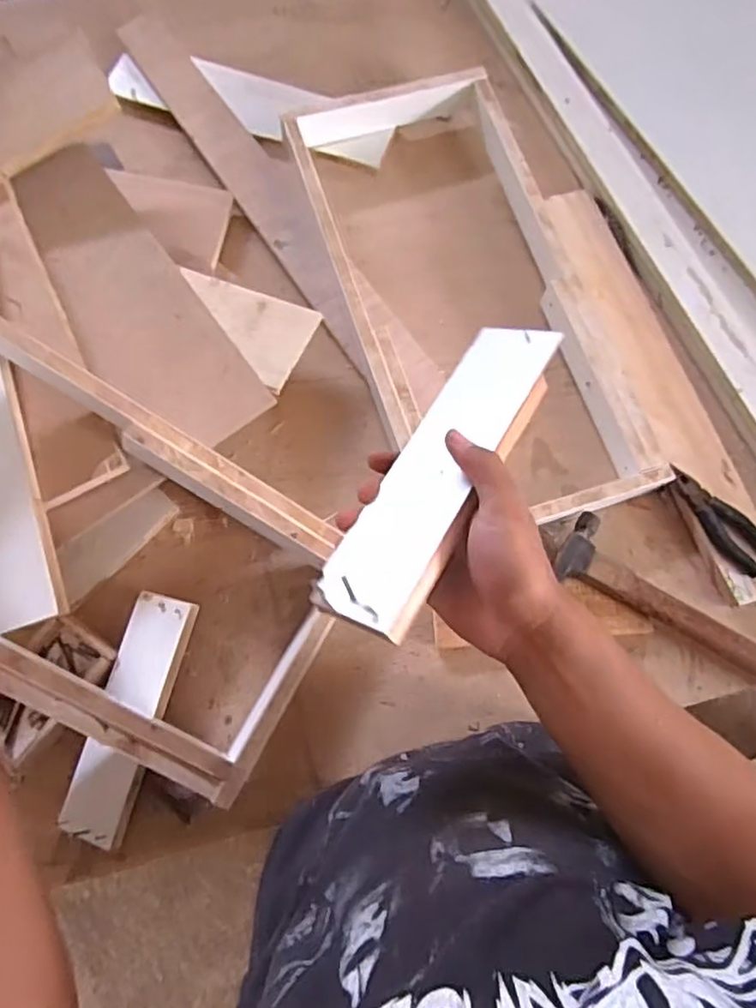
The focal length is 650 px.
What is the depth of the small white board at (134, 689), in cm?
66.4
